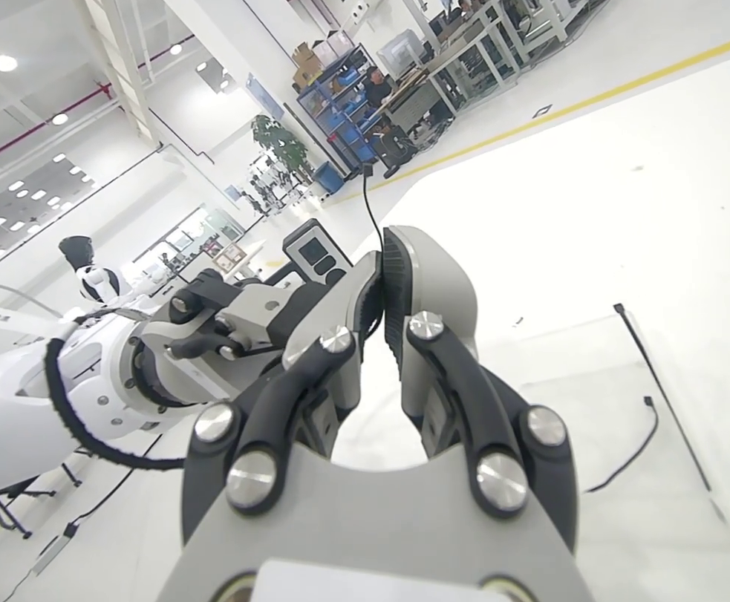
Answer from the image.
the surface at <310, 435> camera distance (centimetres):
8.3
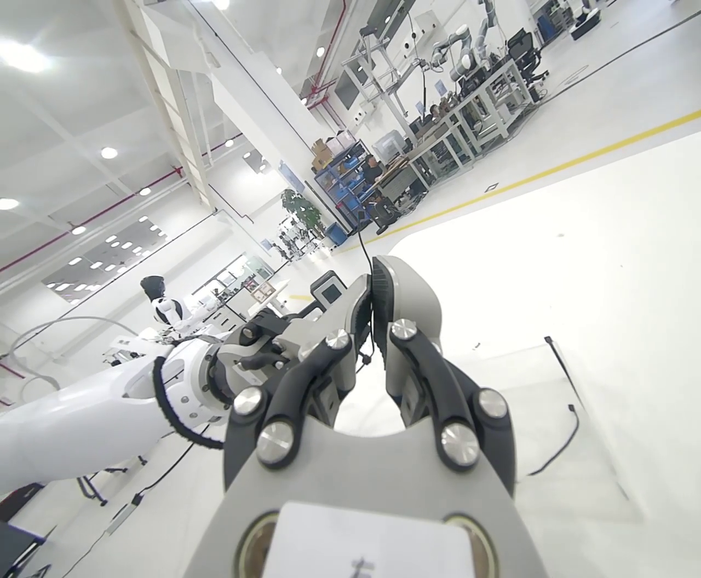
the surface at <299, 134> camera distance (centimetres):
455.3
